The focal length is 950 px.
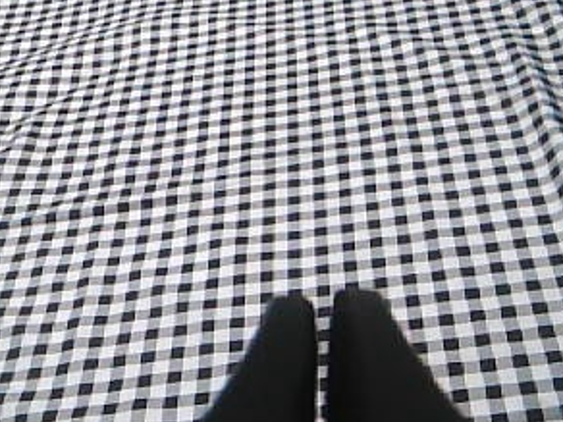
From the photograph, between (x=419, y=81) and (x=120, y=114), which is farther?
(x=120, y=114)

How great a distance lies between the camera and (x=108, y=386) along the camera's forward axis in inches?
27.06

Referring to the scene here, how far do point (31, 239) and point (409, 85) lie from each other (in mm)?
359

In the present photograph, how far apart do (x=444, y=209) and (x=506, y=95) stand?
15.2 cm

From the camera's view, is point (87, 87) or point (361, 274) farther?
point (87, 87)

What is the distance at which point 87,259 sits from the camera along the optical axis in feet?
2.597

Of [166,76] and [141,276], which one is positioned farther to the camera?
[166,76]

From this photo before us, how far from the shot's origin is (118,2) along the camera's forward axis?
1.119 m

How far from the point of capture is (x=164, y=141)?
0.888 m

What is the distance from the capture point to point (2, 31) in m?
1.125

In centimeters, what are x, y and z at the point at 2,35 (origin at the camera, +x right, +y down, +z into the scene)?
(-32.4, -20.5, 111.6)

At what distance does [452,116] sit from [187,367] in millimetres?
317

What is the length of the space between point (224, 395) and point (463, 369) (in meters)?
0.544

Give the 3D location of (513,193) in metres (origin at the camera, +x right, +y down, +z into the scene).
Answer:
(0.180, -0.013, 0.733)

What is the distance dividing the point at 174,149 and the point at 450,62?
26.9 cm

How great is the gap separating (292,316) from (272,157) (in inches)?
28.67

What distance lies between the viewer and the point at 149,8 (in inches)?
42.89

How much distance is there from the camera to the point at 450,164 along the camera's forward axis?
2.544ft

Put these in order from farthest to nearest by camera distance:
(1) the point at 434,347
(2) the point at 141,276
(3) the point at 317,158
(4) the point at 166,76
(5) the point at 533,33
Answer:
(4) the point at 166,76 > (5) the point at 533,33 > (3) the point at 317,158 > (2) the point at 141,276 > (1) the point at 434,347

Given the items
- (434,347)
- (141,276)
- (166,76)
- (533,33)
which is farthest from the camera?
(166,76)

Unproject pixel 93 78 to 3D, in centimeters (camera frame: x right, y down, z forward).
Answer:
(-19.7, -14.0, 100.1)

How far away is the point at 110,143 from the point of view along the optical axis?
905mm

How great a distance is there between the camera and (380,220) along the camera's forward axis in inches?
29.34
